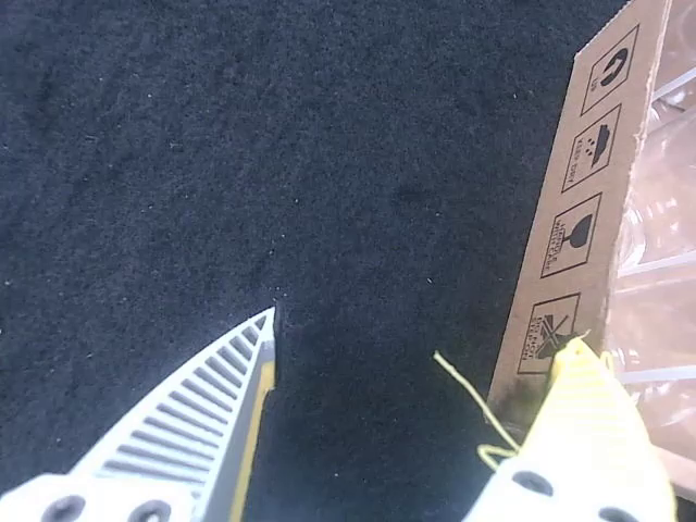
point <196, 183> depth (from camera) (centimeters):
16.3
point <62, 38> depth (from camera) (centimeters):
16.7
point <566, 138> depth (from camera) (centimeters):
18.3
